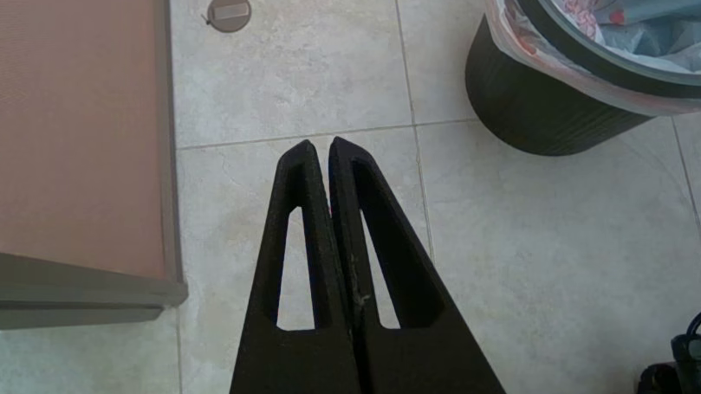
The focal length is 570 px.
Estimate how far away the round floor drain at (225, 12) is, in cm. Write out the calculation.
Actual size ≈ 5.8 cm
Edges: (208, 12), (250, 12)
Size in pixels = 250 − 208 = 42 px
Depth = focal length × actual size / size in pixels = 570 × 5.8 / 42 = 78.7 cm
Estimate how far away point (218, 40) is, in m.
0.76
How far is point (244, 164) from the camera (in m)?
0.72
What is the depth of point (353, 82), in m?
0.73
